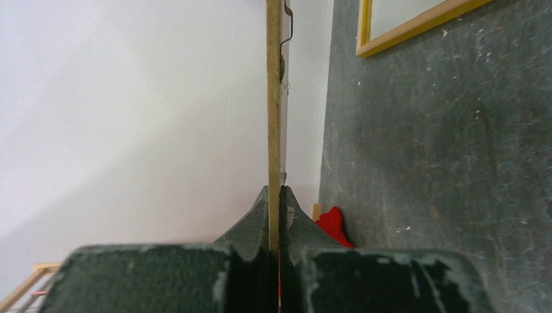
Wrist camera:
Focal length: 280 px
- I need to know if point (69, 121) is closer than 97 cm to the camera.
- Yes
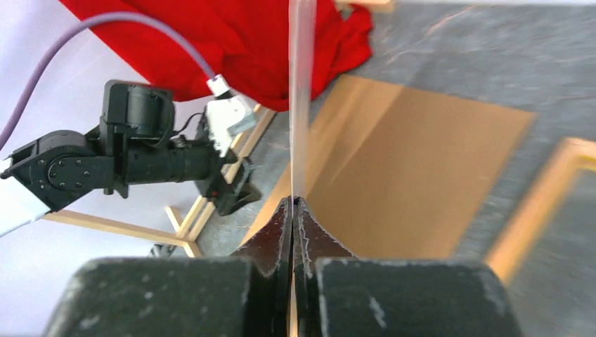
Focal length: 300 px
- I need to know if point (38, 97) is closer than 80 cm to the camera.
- Yes
